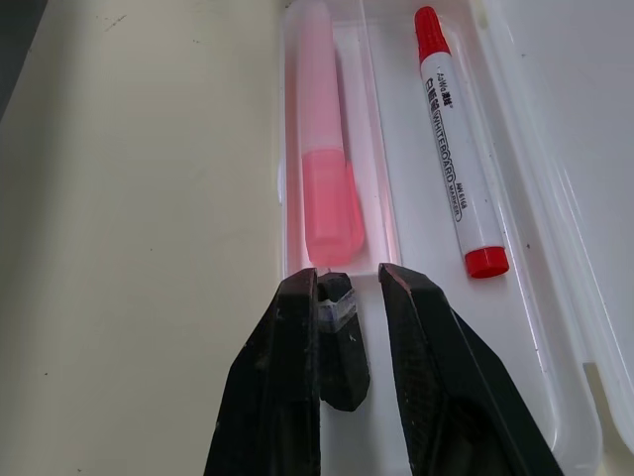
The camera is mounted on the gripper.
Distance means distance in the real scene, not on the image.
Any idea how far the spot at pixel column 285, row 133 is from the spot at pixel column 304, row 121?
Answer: approx. 0.012 m
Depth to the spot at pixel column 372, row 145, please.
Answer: approx. 0.151 m
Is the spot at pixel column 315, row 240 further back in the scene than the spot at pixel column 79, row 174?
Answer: no
